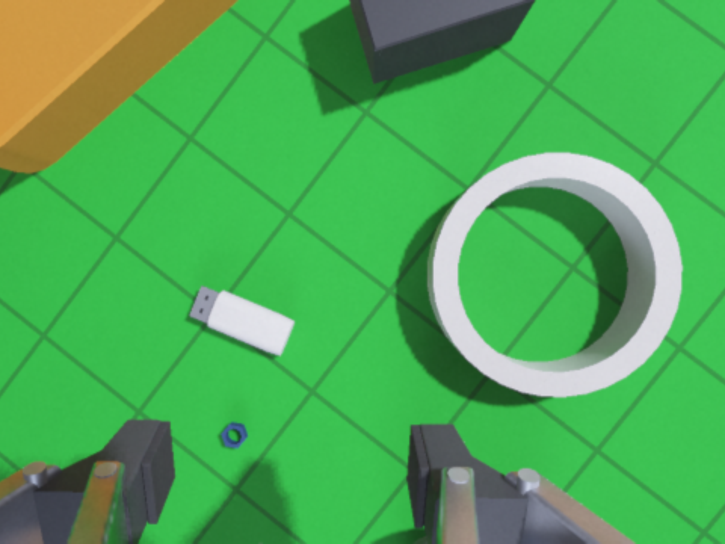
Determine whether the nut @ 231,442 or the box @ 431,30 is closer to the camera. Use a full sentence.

Between the nut @ 231,442 and the box @ 431,30, the lens is nearest to the box.

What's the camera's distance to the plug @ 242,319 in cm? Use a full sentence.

The distance between the camera and the plug @ 242,319 comes out to 24.0 centimetres.

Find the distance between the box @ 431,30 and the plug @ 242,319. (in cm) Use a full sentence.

The distance from the box @ 431,30 to the plug @ 242,319 is 13.7 centimetres.

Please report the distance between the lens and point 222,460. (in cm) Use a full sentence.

The camera is separated from point 222,460 by 25.1 centimetres.

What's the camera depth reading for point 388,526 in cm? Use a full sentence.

As far as I can tell, point 388,526 is 25.0 centimetres from the camera.

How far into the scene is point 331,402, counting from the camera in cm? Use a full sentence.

Seen from the camera, point 331,402 lies at a depth of 25.0 centimetres.

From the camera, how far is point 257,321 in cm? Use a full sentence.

The distance from the camera to point 257,321 is 24.0 centimetres.

